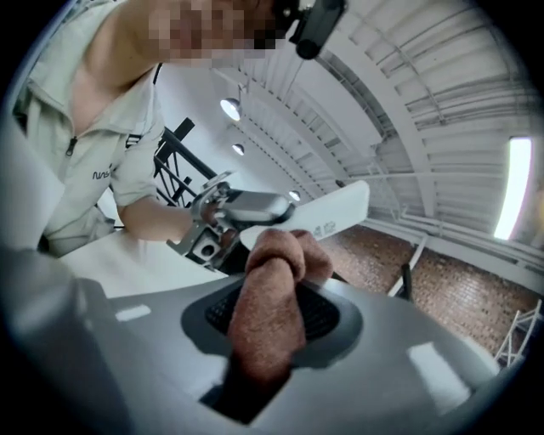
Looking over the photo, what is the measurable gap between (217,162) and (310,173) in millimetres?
4209

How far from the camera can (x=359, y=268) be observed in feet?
8.12

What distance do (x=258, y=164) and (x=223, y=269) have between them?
21.183 feet

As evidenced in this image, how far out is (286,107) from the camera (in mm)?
2406

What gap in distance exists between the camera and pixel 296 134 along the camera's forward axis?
2.67 m

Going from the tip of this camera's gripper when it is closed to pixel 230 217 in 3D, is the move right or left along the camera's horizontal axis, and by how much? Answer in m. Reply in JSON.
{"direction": "left", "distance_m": 0.042}

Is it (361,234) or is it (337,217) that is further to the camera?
(361,234)

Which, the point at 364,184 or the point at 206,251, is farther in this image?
the point at 206,251

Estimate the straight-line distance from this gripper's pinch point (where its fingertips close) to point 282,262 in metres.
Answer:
0.04

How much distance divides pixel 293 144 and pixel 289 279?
166.31 inches

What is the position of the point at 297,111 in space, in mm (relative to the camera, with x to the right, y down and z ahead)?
(519, -2190, 2340)

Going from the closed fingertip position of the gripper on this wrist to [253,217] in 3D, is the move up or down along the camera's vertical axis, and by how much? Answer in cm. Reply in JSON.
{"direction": "up", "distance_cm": 4.8}

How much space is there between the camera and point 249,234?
0.13 m

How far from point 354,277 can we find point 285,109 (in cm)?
407.2

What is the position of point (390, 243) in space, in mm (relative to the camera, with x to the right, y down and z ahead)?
(2552, 667, 2180)

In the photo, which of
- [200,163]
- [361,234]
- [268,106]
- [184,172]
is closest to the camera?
[200,163]

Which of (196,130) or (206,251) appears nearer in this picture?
(206,251)

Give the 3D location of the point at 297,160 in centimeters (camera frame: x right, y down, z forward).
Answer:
(87.3, -191.9, 444.7)

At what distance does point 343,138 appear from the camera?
1840 mm

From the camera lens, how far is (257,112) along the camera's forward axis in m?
3.35

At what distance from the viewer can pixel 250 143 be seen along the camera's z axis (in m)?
5.72

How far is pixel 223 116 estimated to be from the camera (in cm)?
445.5

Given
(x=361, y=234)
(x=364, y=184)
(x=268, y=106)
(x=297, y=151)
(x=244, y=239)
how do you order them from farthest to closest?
1. (x=297, y=151)
2. (x=361, y=234)
3. (x=268, y=106)
4. (x=244, y=239)
5. (x=364, y=184)

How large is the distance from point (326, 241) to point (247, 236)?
4.32m

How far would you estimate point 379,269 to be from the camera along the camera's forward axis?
2051 mm

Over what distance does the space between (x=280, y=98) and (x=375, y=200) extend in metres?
3.33

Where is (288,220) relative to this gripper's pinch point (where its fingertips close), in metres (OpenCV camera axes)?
(0.021, -0.046, 0.011)
